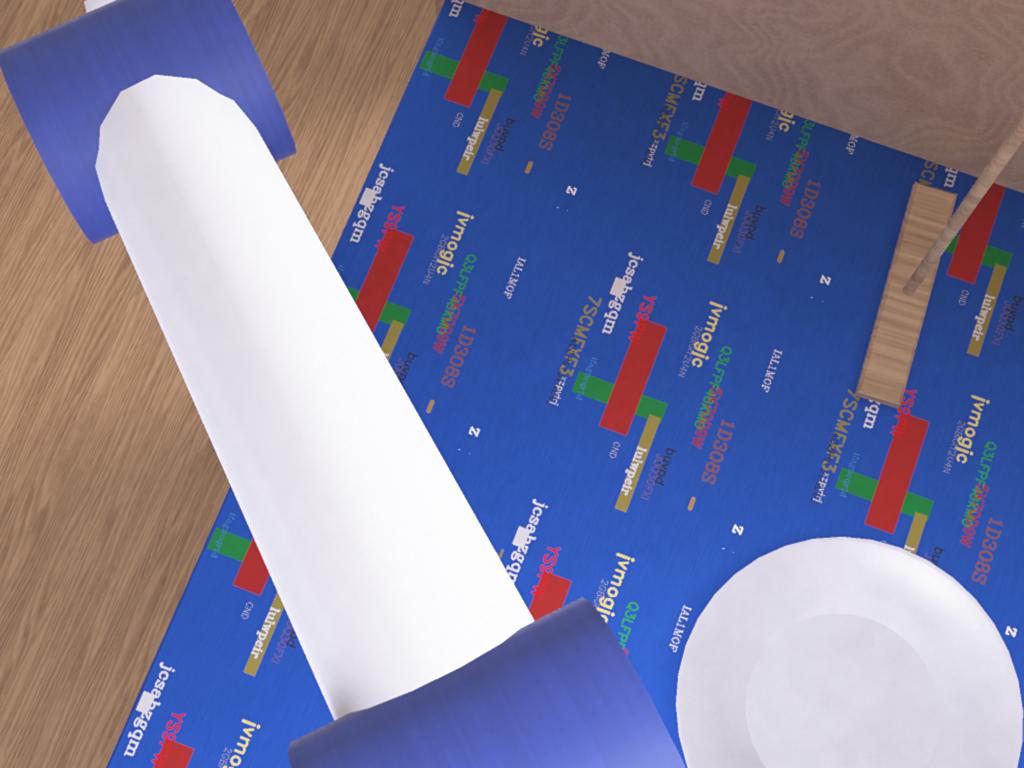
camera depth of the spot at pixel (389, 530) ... 53 centimetres
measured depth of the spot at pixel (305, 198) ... 211 centimetres
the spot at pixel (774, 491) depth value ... 107 centimetres
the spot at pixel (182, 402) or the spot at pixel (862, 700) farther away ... the spot at pixel (182, 402)
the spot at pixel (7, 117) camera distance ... 214 centimetres
